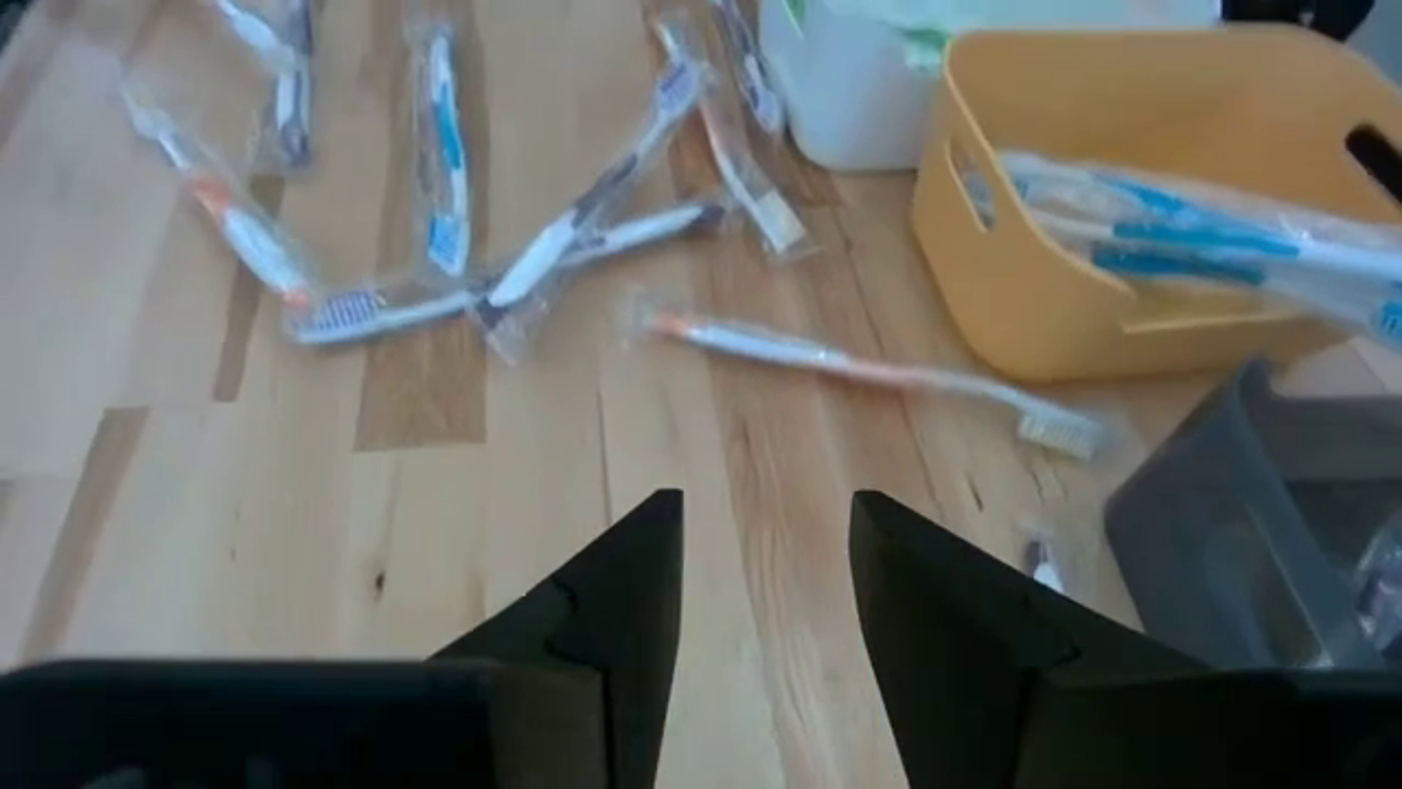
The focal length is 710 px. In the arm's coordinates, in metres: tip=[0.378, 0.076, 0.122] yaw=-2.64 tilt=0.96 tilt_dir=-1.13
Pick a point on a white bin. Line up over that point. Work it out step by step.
White bin: pixel (855, 51)
Spot straight below the gripper: (697, 699)
Offset right in the picture ≈ 0.063 m
Offset up in the picture ≈ 0.250 m
Picture right, in the arm's axes = (cos(yaw), sin(yaw)) = (cos(-2.64), sin(-2.64)) = (-0.877, -0.481)
Picture up, in the arm's axes = (-sin(yaw), cos(yaw)) = (0.481, -0.877)
Move = offset right × picture right + offset up × picture up = 0.063 × (-0.877, -0.481) + 0.250 × (0.481, -0.877) = (0.065, -0.250) m
Goal = tip + move = (0.378, 0.076) + (0.065, -0.250) = (0.443, -0.174) m
Length of the move = √(0.065² + (-0.250)²) = 0.258 m
Lined up before moving (within 0.02 m)? 0.258 ≥ 0.02, so no
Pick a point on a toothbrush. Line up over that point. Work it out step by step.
Toothbrush: pixel (1059, 428)
Spot straight below the gripper: (697, 699)
Offset right in the picture ≈ 0.141 m
Offset up in the picture ≈ 0.098 m
Picture right, in the arm's axes = (cos(yaw), sin(yaw)) = (cos(-2.64), sin(-2.64)) = (-0.877, -0.481)
Picture up, in the arm's axes = (-sin(yaw), cos(yaw)) = (0.481, -0.877)
Move = offset right × picture right + offset up × picture up = 0.141 × (-0.877, -0.481) + 0.098 × (0.481, -0.877) = (-0.077, -0.154) m
Goal = tip + move = (0.378, 0.076) + (-0.077, -0.154) = (0.301, -0.078) m
Length of the move = √((-0.077)² + (-0.154)²) = 0.172 m
Lined up before moving (within 0.02 m)? 0.172 ≥ 0.02, so no
